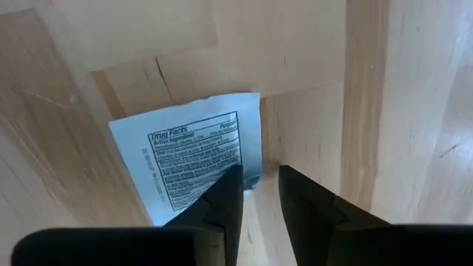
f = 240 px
The sideways correction needed to align the end effector with the small white packet at column 182, row 142 is 3.5cm left.
The small white packet at column 182, row 142 appears at a camera distance of 9.8cm.
